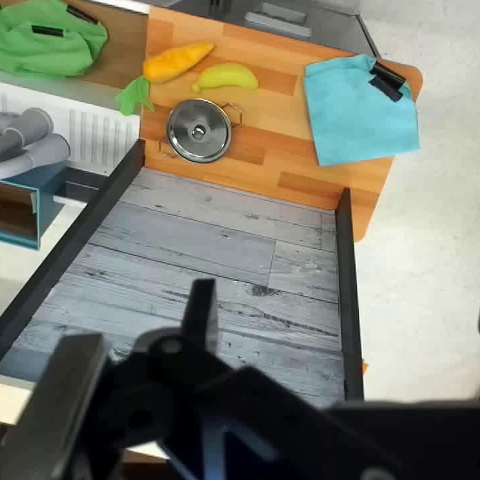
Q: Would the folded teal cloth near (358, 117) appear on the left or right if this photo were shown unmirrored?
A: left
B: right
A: B
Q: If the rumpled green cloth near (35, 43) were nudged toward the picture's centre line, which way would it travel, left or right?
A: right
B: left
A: A
